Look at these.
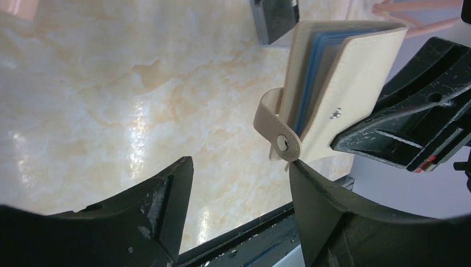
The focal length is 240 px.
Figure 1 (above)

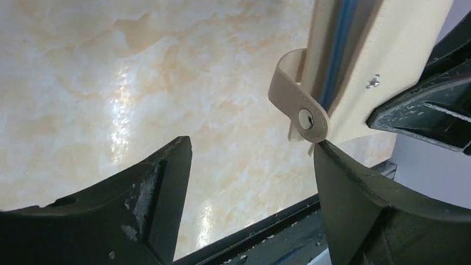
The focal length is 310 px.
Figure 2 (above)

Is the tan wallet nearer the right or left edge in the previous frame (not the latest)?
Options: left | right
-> right
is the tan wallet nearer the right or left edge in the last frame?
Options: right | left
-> right
